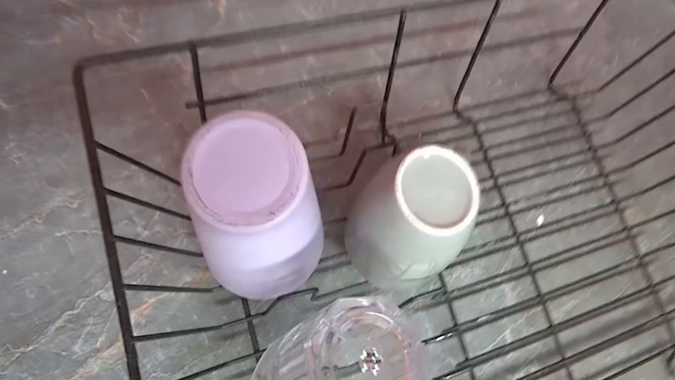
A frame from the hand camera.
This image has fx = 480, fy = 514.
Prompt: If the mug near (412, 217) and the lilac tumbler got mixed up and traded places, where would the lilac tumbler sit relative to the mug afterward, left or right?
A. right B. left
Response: A.

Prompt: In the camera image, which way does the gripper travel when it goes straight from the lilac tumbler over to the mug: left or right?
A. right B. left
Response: A.

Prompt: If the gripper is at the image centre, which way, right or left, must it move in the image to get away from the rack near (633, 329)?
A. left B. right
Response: A.

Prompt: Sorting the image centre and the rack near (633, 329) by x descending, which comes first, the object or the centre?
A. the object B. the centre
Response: A.

